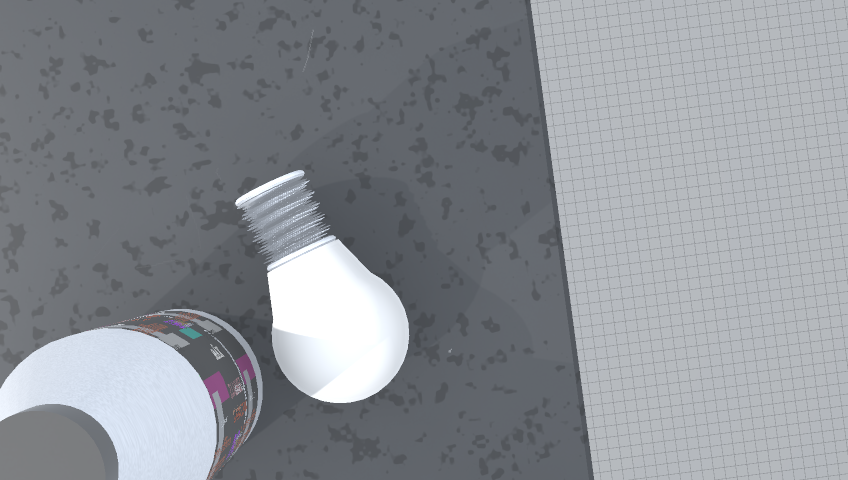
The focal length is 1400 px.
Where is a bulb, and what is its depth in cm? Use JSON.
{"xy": [323, 300], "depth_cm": 44.4}
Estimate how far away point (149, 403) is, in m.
0.34
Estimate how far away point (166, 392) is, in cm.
35.0
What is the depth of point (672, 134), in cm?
126.7
